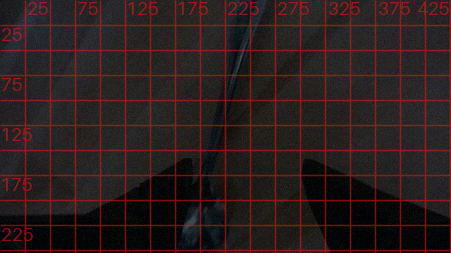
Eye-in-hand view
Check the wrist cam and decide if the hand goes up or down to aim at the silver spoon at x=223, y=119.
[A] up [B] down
A
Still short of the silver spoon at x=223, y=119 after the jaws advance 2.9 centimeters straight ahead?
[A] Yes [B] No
B
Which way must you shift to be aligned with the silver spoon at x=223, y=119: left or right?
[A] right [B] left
B
